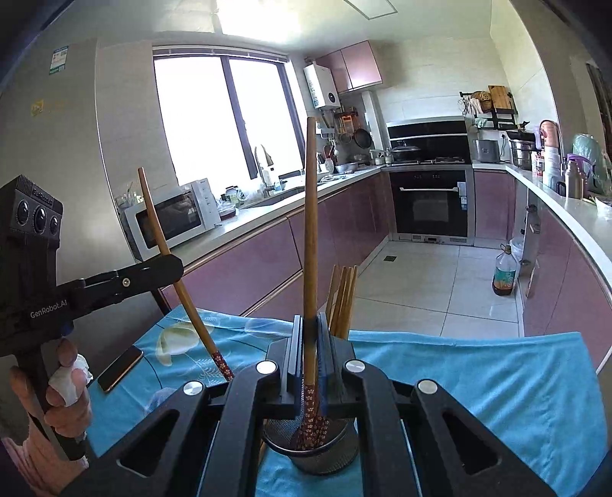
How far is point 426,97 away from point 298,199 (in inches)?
79.76

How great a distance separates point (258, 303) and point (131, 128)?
127.1 cm

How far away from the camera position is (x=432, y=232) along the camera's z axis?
2046 millimetres

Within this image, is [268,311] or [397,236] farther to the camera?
[397,236]

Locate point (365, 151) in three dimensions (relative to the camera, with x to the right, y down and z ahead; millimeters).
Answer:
(687, -1318, 2451)

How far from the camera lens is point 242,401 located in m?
0.060

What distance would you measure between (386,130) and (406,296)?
1887mm

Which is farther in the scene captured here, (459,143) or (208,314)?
(459,143)

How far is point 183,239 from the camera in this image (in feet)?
3.083

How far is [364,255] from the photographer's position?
6.445 ft

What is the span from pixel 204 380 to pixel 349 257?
1526mm

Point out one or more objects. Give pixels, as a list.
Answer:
- black mesh holder (311, 453)

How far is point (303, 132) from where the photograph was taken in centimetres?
214.1

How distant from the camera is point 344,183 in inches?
61.77

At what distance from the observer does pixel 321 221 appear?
1.431 m

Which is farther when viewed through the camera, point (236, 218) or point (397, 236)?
point (397, 236)

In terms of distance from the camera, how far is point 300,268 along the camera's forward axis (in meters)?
1.309

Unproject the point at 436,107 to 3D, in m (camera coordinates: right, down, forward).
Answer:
(1.375, -1.665, 1.789)
